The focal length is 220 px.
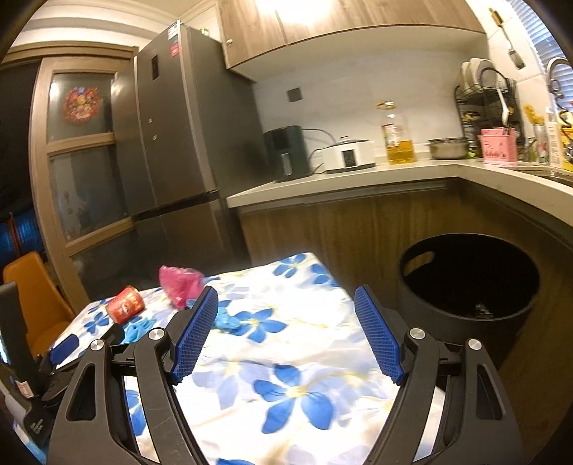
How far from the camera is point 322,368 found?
0.223 m

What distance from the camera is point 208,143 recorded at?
884mm

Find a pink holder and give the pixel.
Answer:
(497,147)

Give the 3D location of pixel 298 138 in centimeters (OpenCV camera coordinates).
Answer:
(7.5, -53.3, 115.7)

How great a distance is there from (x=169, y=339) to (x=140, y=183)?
1.234 m

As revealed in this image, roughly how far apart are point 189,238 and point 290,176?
0.603 meters

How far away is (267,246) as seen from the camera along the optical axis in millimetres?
1021

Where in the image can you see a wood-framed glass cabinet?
(77, 157)

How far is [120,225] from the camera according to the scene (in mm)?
1117

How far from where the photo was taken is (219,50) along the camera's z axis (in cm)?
92.0

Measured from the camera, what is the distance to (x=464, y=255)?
0.964ft

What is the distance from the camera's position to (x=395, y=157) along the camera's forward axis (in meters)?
0.983

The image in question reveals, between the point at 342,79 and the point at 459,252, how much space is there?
1.282 metres

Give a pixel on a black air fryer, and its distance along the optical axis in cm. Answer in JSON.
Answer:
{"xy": [286, 152], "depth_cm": 112.9}

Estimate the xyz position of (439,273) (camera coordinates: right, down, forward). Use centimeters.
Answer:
(27.7, 7.1, 32.2)

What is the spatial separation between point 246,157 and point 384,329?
4.006 ft

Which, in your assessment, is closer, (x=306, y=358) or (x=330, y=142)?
(x=306, y=358)

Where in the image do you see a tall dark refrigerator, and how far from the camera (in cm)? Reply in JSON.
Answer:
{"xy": [172, 142], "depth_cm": 84.3}

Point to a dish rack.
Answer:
(483, 93)

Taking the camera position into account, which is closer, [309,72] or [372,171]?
[372,171]

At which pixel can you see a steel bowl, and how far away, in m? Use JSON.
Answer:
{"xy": [447, 147], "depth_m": 0.844}

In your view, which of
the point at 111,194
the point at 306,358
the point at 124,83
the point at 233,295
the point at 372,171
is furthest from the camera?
the point at 111,194

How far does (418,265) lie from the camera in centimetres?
32.5
